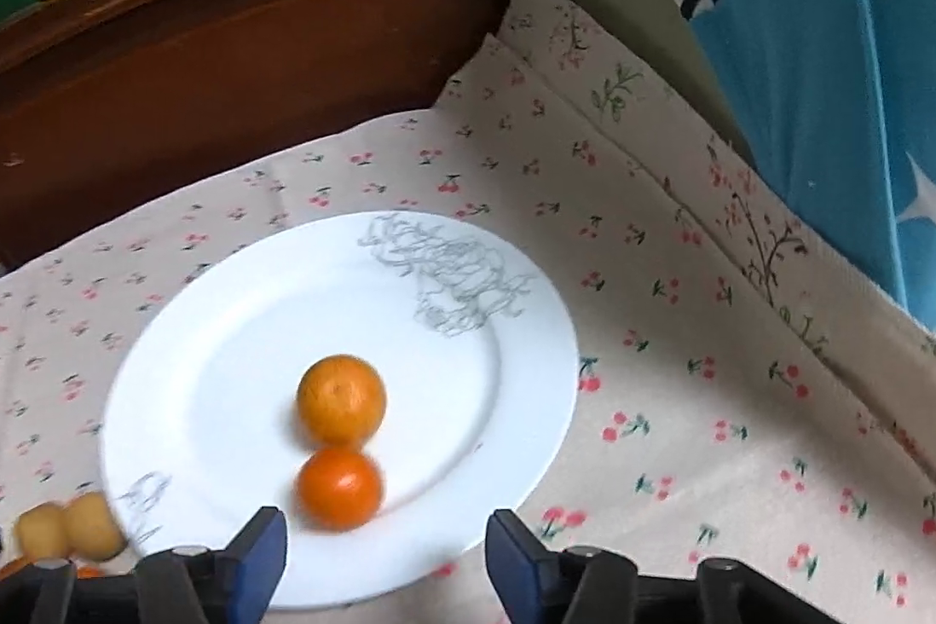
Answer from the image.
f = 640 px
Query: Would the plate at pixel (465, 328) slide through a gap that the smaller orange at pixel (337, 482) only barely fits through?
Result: no
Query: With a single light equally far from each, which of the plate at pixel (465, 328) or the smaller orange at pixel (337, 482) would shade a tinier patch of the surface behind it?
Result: the smaller orange
